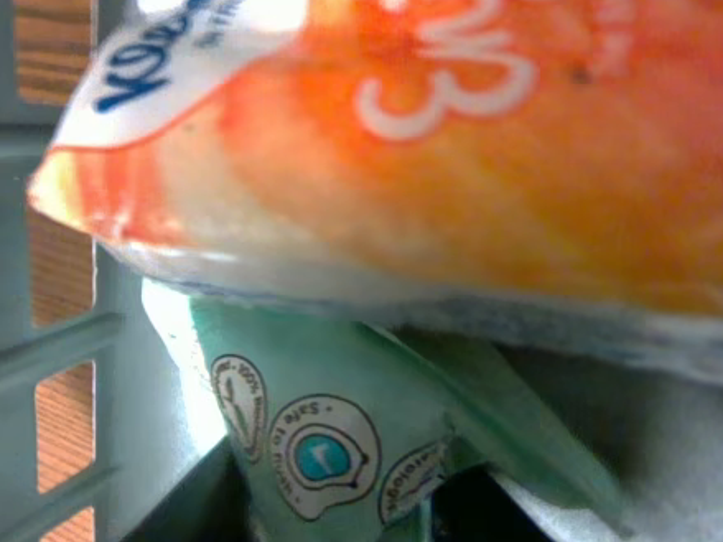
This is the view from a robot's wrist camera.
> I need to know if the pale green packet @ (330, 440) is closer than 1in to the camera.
No
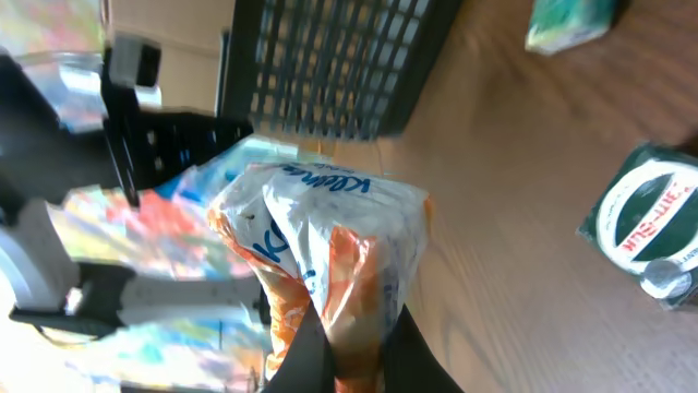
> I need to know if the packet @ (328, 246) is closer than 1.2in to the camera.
No
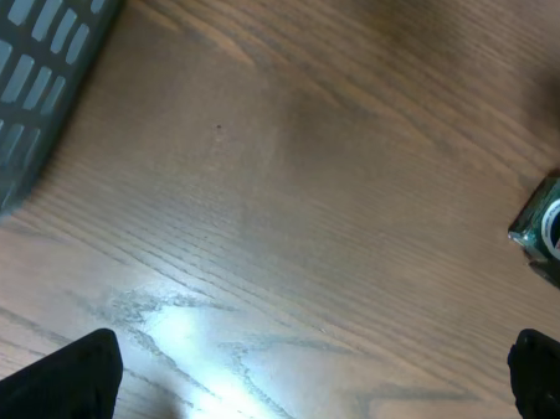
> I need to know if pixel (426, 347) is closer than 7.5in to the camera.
No
